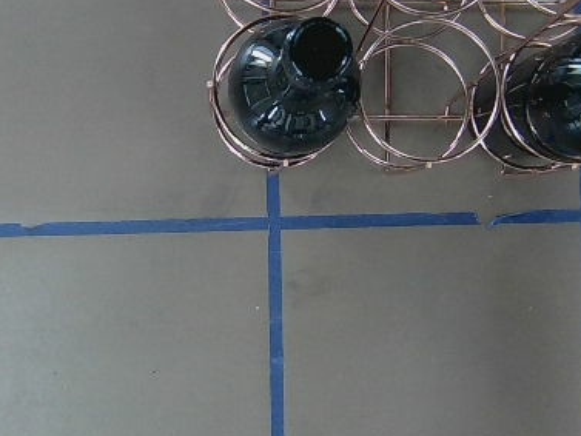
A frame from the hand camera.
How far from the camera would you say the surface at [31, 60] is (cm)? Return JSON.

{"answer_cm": 52.1}

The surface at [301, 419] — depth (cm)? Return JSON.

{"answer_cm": 53.8}

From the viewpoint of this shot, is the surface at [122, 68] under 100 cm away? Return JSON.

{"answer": true}

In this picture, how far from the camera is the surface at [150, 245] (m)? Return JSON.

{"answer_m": 0.529}

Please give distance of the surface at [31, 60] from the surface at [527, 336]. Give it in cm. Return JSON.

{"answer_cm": 42.7}

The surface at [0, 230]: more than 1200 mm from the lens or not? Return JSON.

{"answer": false}

